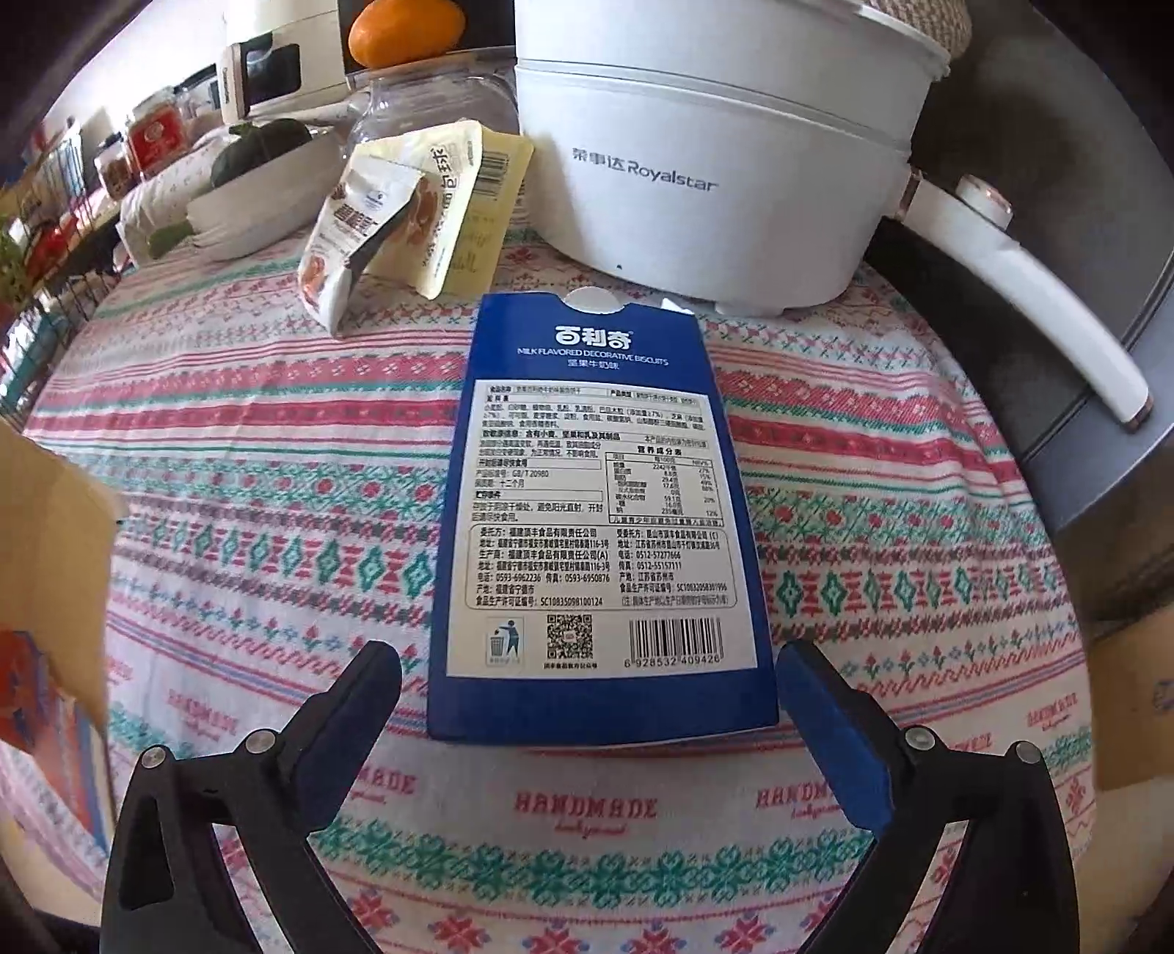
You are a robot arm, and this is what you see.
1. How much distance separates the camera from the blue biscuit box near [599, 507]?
12.2 centimetres
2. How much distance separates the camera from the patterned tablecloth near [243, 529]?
14.3 centimetres
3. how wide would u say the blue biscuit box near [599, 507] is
8.6 centimetres
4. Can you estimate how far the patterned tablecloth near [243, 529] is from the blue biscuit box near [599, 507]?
14.4 centimetres
